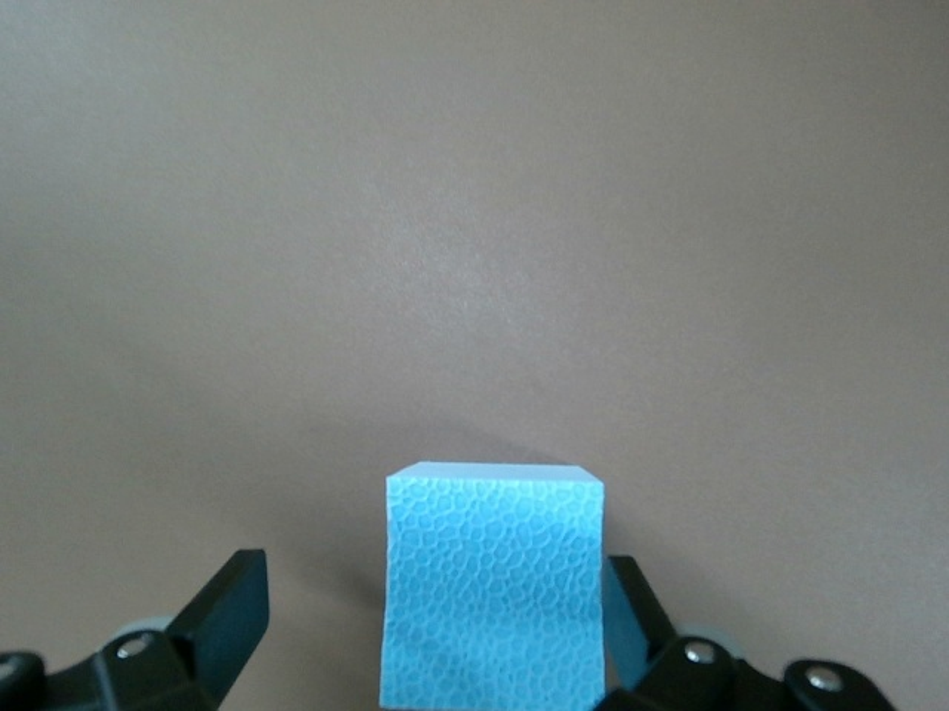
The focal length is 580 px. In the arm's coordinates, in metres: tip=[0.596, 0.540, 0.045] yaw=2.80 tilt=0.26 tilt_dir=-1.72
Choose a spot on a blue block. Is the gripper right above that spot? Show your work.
Blue block: at (496, 585)
Going straight down, the gripper lands at: (440, 566)
Offset right in the image ≈ 0.016 m
Offset up in the image ≈ -0.003 m
Image right, in the arm's axes = (cos(yaw), sin(yaw)) = (cos(2.80), sin(2.80)) = (-0.942, 0.335)
Image up, in the arm's axes = (-sin(yaw), cos(yaw)) = (-0.335, -0.942)
Move = offset right * image right + offset up * image up = 0.016 * (-0.942, 0.335) + (-0.003) * (-0.335, -0.942) = (-0.014, 0.008) m
New position = tip + move = (0.596, 0.540) + (-0.014, 0.008) = (0.582, 0.548) m
Length of the move = sqrt((-0.014)^2 + 0.008^2) = 0.016 m
Lined up (within 0.02 m)? 0.016 < 0.02, so yes
